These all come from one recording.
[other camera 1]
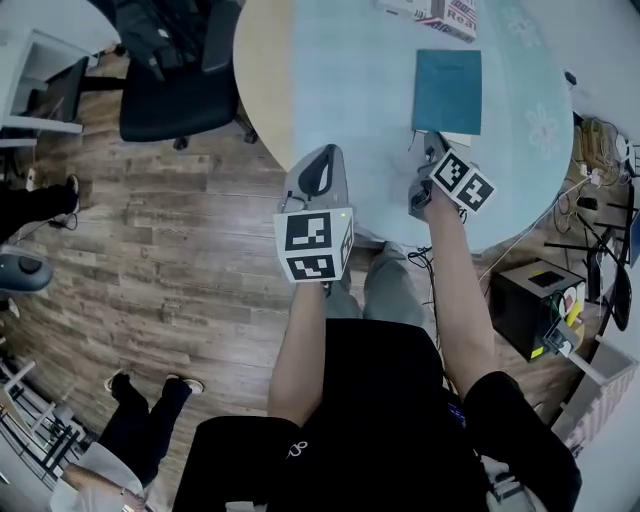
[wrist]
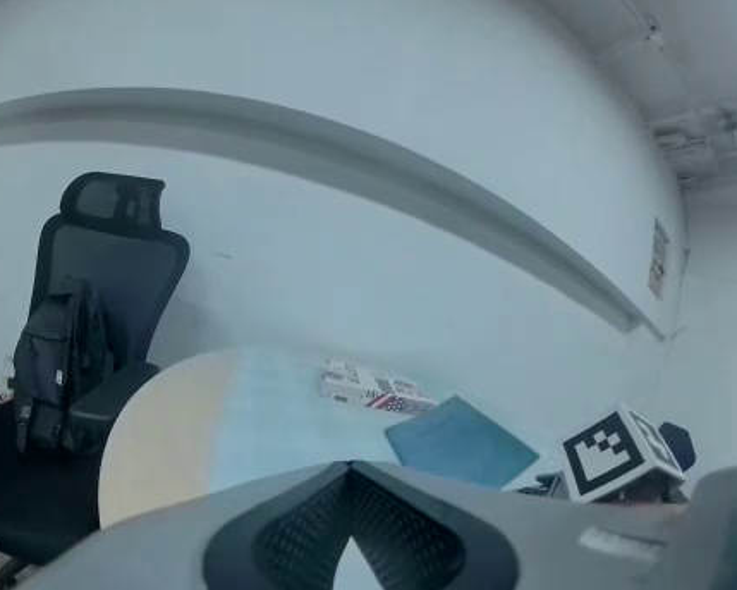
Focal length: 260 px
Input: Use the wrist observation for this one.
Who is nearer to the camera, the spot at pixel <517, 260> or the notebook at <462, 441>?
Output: the notebook at <462, 441>
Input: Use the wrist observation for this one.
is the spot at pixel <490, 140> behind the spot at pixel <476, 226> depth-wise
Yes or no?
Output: no
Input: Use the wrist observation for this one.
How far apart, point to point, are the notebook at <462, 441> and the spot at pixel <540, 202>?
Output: 107.6 centimeters
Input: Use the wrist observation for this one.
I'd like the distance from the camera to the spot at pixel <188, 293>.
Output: 80.3 centimeters
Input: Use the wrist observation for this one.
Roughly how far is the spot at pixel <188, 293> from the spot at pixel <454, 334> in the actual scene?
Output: 107.1 centimeters
